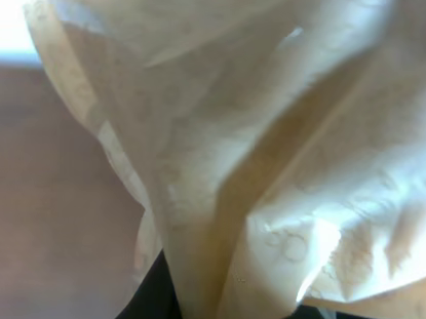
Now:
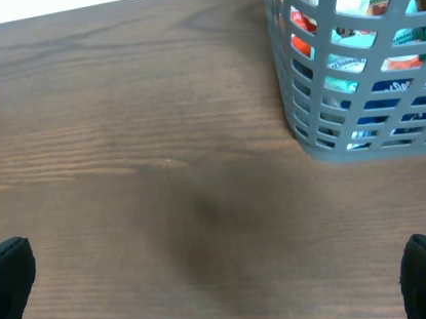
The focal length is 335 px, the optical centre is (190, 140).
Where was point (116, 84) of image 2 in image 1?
[71, 177]
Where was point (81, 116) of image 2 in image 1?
[31, 210]
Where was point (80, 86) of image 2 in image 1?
[31, 169]
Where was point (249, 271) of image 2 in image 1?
out of view
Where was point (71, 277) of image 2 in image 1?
out of view
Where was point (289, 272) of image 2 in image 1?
out of view
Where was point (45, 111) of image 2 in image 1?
out of view
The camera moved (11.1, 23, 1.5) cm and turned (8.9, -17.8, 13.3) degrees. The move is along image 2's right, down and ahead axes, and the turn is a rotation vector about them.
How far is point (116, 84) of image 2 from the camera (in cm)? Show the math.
In image 1: (71, 177)
Lens distortion: small
With the camera's turn undone = (71, 177) rotated by (-8.9, 17.8, -13.3) degrees = (194, 242)
Parallax in y = 242 - 84 = 158 px
Pixels from centre = 242 - 140 = 102 px
Depth = (focal length * move down - pixels from centre * move ahead) / parallax = (335 * 23 - 102 * 1.5) / 158 = (7705 - 153) / 158 = 7552 / 158 = 47.8 cm
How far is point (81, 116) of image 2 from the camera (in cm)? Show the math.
In image 1: (31, 210)
Lens distortion: small
With the camera's turn undone = (31, 210) rotated by (-8.9, 17.8, -13.3) degrees = (165, 280)
Parallax in y = 280 - 116 = 164 px
Pixels from centre = 280 - 140 = 140 px
Depth = (focal length * move down - pixels from centre * move ahead) / parallax = (335 * 23 - 140 * 1.5) / 164 = (7705 - 210) / 164 = 7495 / 164 = 45.7 cm
